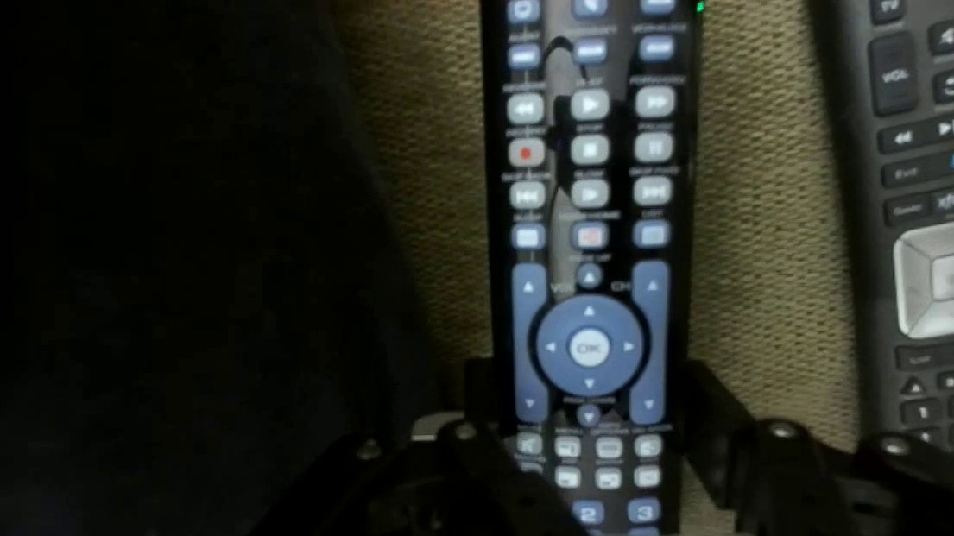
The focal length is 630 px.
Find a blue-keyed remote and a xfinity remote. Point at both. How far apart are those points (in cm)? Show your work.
Blue-keyed remote: pixel (590, 268), depth ≈ 14.1 cm
Xfinity remote: pixel (952, 276), depth ≈ 18.4 cm
Difference in the image plane ≈ 11.3 cm
Depth difference = 18.4 - 14.1 = 4.3 cm
Straight-line distance = √(difference in the image plane² + depth difference²) = √(11.3² + 4.3²) = 12.1 cm
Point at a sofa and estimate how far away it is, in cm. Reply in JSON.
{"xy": [767, 225], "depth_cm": 20.6}
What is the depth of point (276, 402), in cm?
13.1
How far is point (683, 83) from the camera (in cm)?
13.2
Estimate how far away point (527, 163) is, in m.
0.138
